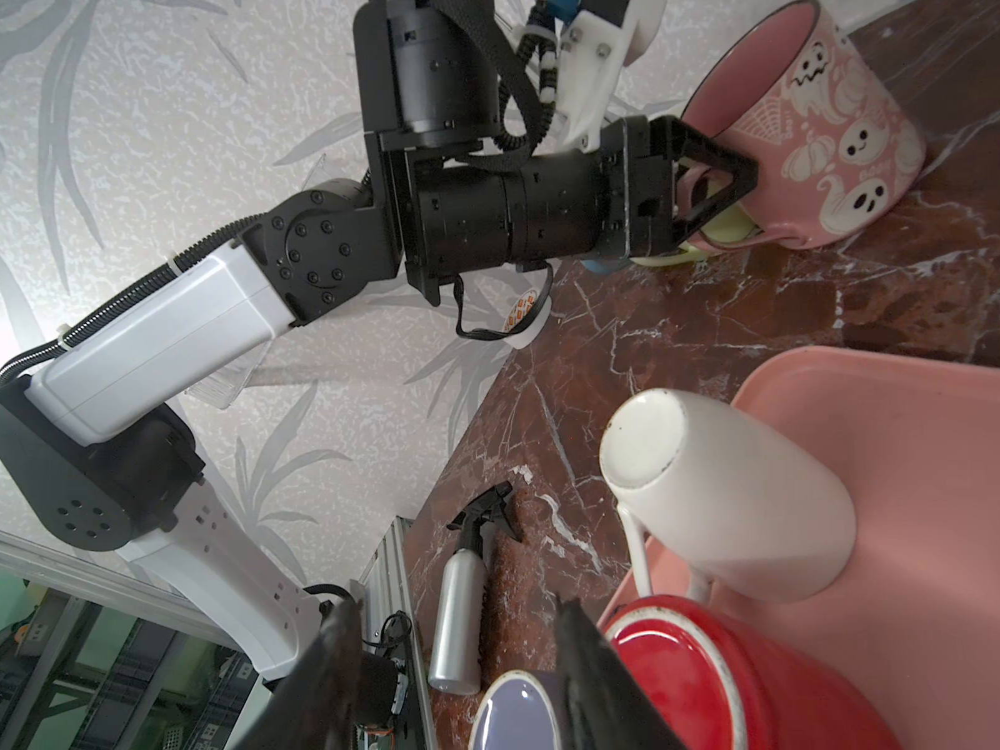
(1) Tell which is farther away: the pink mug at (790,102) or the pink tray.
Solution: The pink mug.
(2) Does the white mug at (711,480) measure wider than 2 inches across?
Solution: Yes.
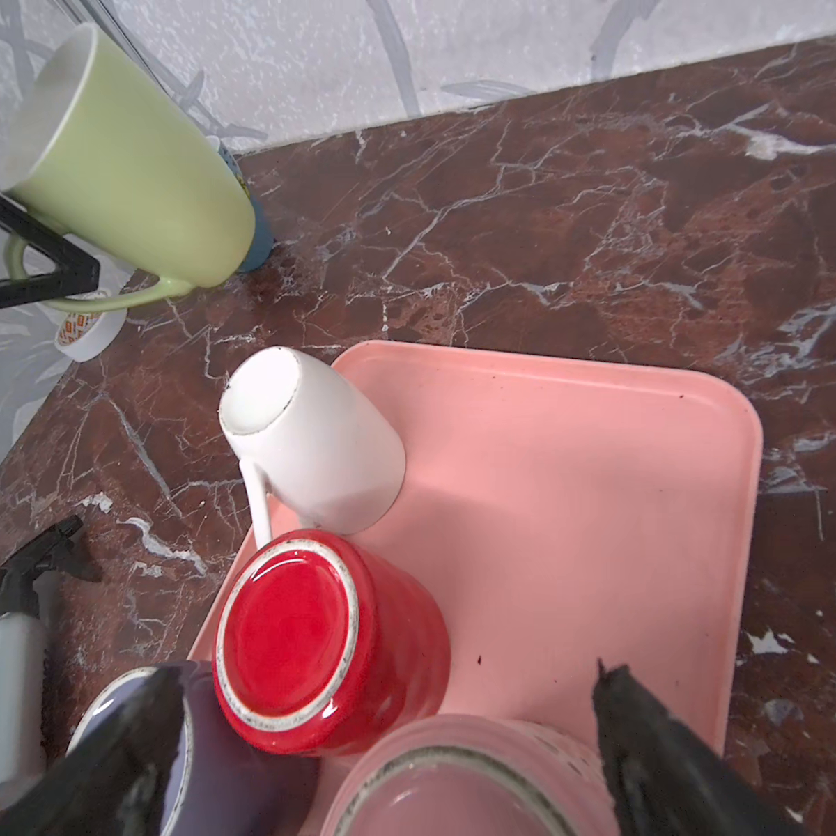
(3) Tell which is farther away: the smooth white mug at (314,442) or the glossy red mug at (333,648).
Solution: The smooth white mug.
